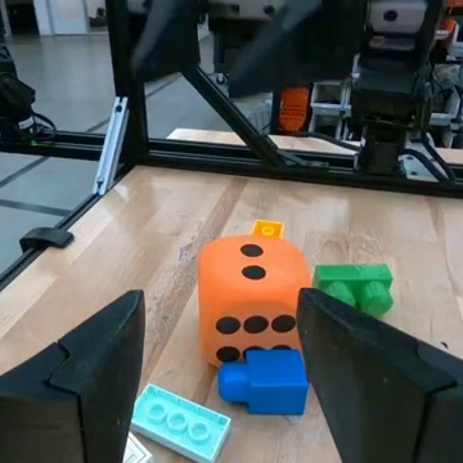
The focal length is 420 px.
If x were measured leftward from the right edge, which of the green block at <355, 283> and the image centre would have the higher x, the object or the centre?
The centre.
To decrease the gap between the blue block at <264, 383> and the green block at <355, 283> by moving only the blue block at <264, 383>, do I sweep it left or right in the image?
Right.
With the picture turned half a revolution, where would the gripper lie relative to the blue block at <264, 383>, right or left?
Right.
